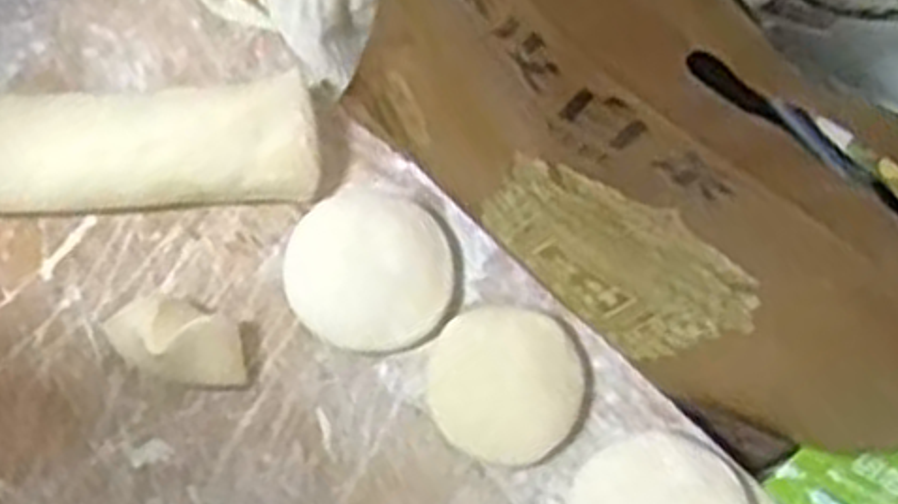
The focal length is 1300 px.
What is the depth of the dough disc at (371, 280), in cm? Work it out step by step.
Edge pixels: (281, 269), (458, 269)
True span ≈ 7.3 cm
Span in the image = 458 − 281 = 177 px
Distance = focal length × true span / span in the image = 1300 × 7.3 / 177 = 53.6 cm
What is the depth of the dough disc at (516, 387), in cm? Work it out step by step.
Edge pixels: (423, 387), (589, 387)
True span ≈ 6.7 cm
Span in the image = 589 − 423 = 166 px
Distance = focal length × true span / span in the image = 1300 × 6.7 / 166 = 52.5 cm
